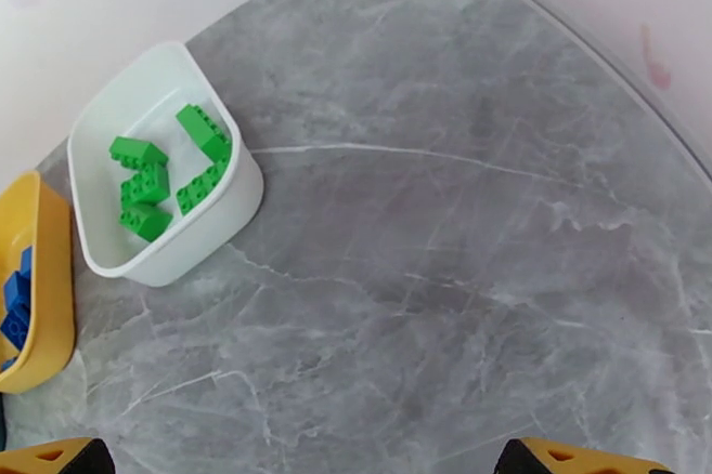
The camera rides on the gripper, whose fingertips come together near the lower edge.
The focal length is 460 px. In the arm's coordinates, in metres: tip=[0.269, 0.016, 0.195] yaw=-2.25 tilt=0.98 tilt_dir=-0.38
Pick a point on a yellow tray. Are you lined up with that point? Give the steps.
Yellow tray: pixel (43, 229)
Where the gripper would land, going straight down: (433, 449)
Offset right in the image ~ -0.349 m
Offset up in the image ~ 0.196 m
Image right, in the arm's axes = (cos(yaw), sin(yaw)) = (cos(-2.25), sin(-2.25)) = (-0.628, -0.778)
Image up, in the arm's axes = (-sin(yaw), cos(yaw)) = (0.778, -0.628)
Move = offset right * image right + offset up * image up = -0.349 * (-0.628, -0.778) + 0.196 * (0.778, -0.628) = (0.372, 0.148) m
New position = tip + move = (0.269, 0.016) + (0.372, 0.148) = (0.641, 0.164) m
Distance to move = sqrt(0.372**2 + 0.148**2) = 0.400 m
Lined up (within 0.02 m)? 0.400 >= 0.02, so no
